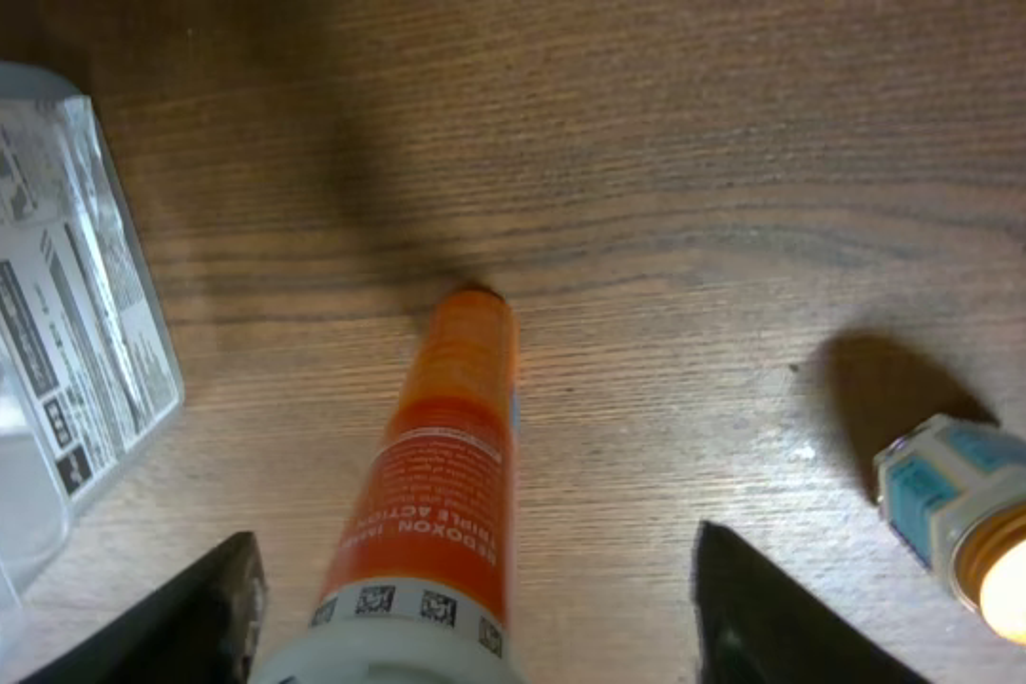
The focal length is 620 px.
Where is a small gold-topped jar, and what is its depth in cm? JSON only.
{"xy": [973, 523], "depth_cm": 15.4}
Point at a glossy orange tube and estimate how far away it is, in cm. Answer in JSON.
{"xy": [432, 477], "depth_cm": 9.3}
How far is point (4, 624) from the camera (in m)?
0.12
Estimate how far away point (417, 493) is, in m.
0.09
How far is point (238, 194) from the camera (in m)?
0.18
